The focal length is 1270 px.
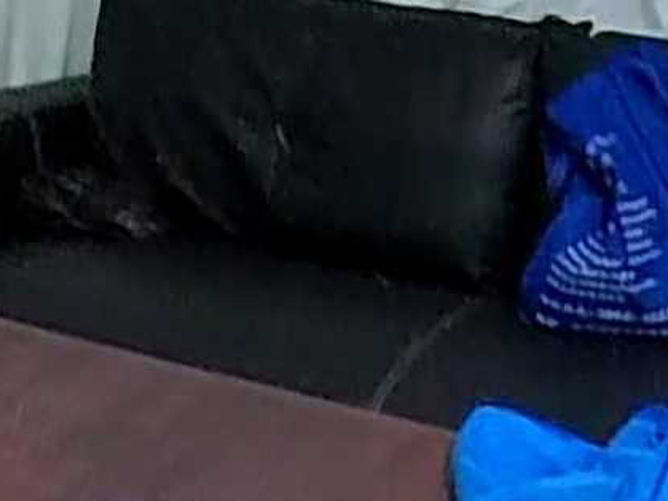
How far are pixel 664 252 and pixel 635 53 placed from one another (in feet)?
1.701

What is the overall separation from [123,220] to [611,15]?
35.06 inches

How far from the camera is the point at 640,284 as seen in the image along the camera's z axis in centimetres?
165.6

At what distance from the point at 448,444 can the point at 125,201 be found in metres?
1.667

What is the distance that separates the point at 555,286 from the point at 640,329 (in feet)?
0.472

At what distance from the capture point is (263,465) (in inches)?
23.32

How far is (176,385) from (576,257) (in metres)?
1.079

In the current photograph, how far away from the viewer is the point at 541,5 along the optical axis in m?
2.345

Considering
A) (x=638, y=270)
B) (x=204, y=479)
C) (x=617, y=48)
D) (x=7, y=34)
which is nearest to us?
(x=204, y=479)

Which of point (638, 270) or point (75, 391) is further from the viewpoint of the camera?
point (638, 270)

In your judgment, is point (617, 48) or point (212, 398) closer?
point (212, 398)

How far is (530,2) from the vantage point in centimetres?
232.7

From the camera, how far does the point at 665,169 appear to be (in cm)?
172.1

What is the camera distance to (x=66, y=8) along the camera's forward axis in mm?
2304

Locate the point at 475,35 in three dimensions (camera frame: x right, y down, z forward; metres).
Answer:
(0.243, -0.368, 2.163)

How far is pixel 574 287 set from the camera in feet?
5.474

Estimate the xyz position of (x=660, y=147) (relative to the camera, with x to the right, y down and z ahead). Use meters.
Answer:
(0.453, -0.143, 1.732)

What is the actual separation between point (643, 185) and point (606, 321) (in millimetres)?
191

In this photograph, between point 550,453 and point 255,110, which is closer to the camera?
point 550,453

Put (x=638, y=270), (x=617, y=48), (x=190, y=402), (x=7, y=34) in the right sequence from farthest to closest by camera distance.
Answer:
(x=7, y=34), (x=617, y=48), (x=638, y=270), (x=190, y=402)

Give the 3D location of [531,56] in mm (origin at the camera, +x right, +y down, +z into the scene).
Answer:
(325, -319, 2067)

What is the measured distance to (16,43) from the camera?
233.1 centimetres

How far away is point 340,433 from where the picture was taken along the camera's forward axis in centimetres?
63.9
